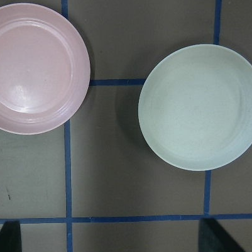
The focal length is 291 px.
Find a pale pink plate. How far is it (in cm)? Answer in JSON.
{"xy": [24, 68], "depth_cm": 47.2}
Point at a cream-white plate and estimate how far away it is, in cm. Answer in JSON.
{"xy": [200, 106], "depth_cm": 48.0}
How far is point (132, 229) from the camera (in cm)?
52.0
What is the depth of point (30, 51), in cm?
46.8
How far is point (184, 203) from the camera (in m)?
0.513
